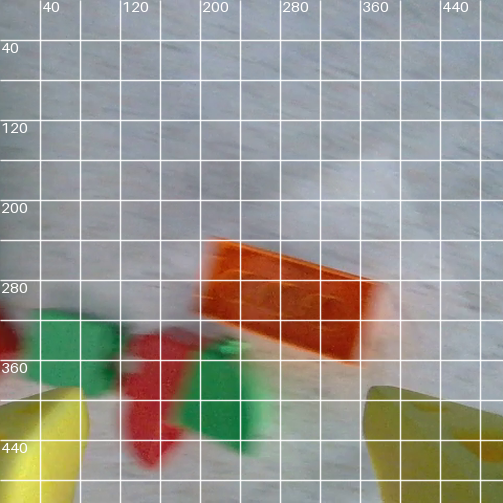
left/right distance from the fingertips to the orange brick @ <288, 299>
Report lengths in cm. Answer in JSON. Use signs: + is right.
{"right_cm": 2.5}

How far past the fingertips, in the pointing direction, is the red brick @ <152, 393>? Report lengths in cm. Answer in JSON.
{"answer_cm": 4.5}

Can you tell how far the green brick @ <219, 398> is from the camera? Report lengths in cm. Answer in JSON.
{"answer_cm": 14.6}

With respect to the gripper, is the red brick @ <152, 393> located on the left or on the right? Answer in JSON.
{"answer": "left"}

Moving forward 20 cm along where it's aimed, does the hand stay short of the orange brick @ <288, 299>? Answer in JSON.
{"answer": false}

